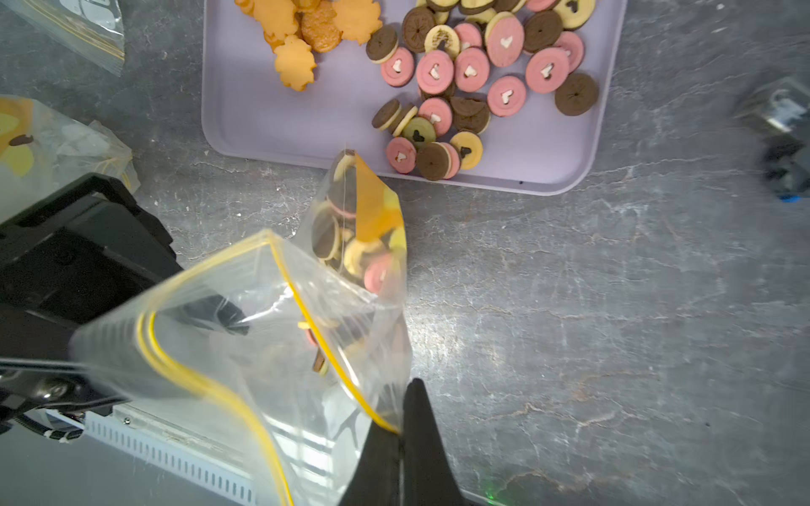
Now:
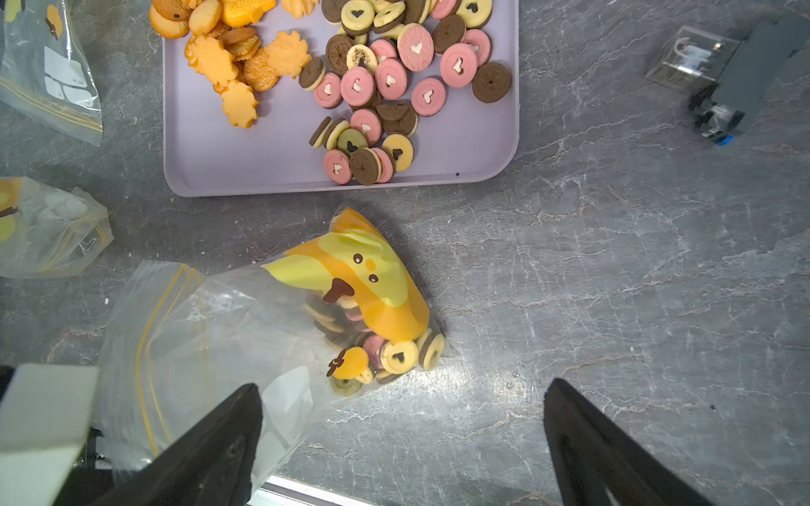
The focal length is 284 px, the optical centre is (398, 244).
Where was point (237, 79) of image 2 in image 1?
[296, 34]
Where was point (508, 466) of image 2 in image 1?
[519, 447]
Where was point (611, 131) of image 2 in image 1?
[682, 167]
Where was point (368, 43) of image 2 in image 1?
[451, 23]
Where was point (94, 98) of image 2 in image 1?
[117, 19]
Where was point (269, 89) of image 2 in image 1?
[328, 51]
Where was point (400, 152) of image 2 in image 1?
[469, 151]
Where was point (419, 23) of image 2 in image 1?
[512, 12]
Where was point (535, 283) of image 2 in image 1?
[576, 298]
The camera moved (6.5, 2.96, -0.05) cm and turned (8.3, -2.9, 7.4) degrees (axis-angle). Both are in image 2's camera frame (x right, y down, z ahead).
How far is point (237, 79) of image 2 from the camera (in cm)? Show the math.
Match in image 1: (296, 34)
Lens distortion: small, but non-square pixels can throw off triangulation
Depth ≈ 29.9 cm
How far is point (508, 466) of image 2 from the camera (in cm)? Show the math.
Match in image 1: (519, 447)
Lens distortion: small, but non-square pixels can throw off triangulation
Depth ≈ 24.9 cm
